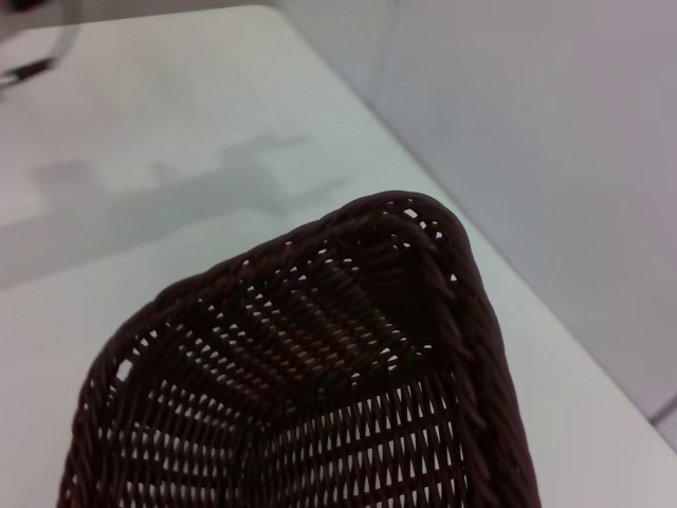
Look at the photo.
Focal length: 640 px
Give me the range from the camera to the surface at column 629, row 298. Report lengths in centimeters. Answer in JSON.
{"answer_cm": 49.0}

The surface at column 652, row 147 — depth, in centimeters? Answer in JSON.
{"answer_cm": 43.8}

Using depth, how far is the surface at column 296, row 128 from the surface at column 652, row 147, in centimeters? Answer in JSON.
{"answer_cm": 34.4}

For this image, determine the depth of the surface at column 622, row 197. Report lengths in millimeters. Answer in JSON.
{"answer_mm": 470}

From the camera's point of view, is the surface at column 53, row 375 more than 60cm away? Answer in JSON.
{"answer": false}

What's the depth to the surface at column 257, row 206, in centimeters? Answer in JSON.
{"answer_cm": 56.5}

